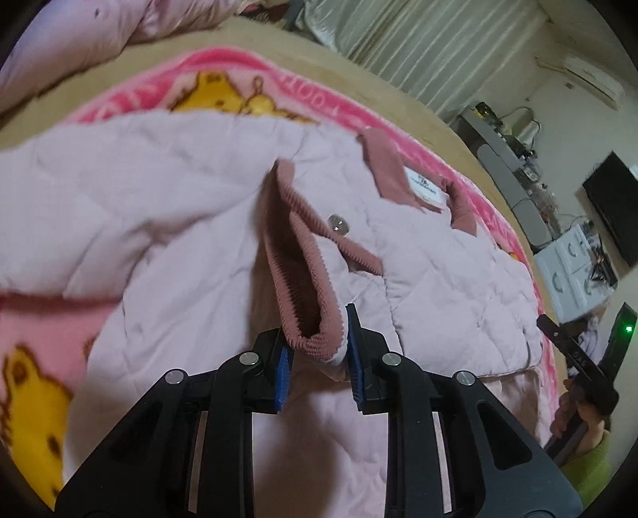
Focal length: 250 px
Give the depth of the ribbed rose cuff seen at [307, 286] relative to the camera. [millimeters] Leave out the unit. 108
What is the distance between the camera and the spot at [171, 71]? [millimeters] Leave out the unit. 255
Out of the spot at [329, 283] and the spot at [487, 126], which one is the farther away? spot at [487, 126]
Between the spot at [146, 416] and the spot at [263, 106], what's closest to the camera? spot at [146, 416]
How far back from the lens is the spot at [251, 294]? [millimeters] Leave out the unit. 130
Not the pixel distance, the real one: how far is the spot at [146, 416] from the ribbed rose cuff seen at [307, 286]? [millimeters] Leave out the unit. 83
need distance the spot at [487, 126] to the spot at [251, 294]
[millimeters] Leave out the unit. 2661
